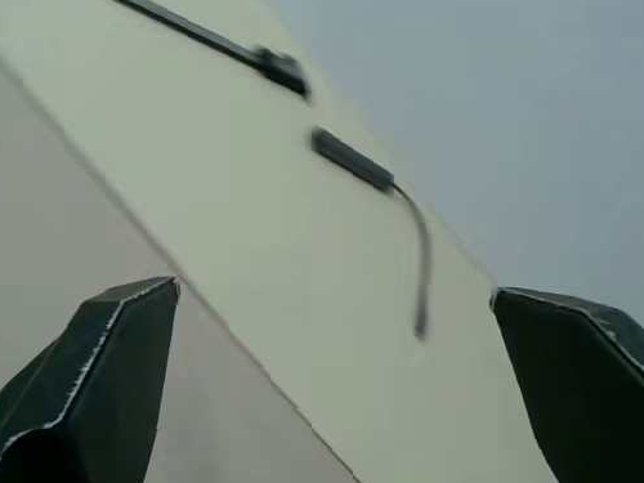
Question: I want to know how far pixel (469, 129) is from the camera.
Answer: 540 mm

Question: I want to know how far pixel (622, 232) is from the camera.
Answer: 528 mm

Question: I want to know how far pixel (482, 196) is from the camera.
Answer: 556 mm

Question: I want to know how far pixel (202, 52) is from the camera.
Answer: 477 mm

Question: I want to know how far pixel (537, 255) is from the camera.
Answer: 560 mm

